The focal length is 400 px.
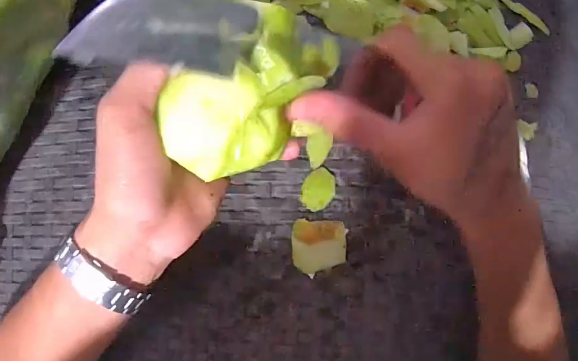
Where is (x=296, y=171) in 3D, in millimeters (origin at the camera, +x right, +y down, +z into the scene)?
(6, -7, 305)

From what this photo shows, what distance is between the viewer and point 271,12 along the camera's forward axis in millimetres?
196

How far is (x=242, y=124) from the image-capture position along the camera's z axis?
192 mm

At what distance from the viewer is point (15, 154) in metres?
0.29

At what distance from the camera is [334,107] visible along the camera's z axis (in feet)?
0.64

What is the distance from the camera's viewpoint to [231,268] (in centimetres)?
29.0

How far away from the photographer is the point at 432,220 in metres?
0.30

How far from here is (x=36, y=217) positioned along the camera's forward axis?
0.28 metres

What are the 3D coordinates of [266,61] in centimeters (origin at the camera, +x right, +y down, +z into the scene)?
(-0.9, -5.6, 18.2)

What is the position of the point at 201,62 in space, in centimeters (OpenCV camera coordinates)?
(-3.8, -5.6, 17.8)

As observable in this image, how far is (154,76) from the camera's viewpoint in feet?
0.62

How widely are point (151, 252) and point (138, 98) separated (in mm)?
89

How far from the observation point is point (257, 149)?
201 mm

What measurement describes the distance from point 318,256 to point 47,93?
0.27m
